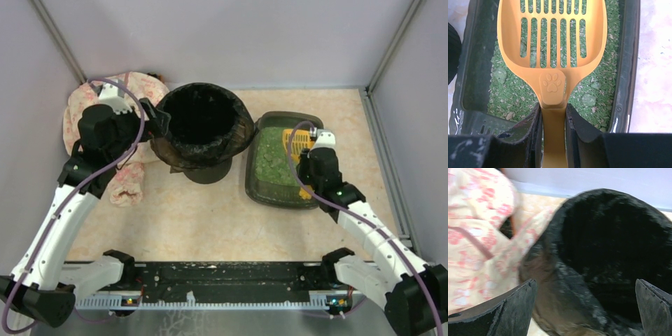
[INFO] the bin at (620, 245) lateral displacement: Right by 8.1 centimetres
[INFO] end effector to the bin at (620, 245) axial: 20.0 centimetres
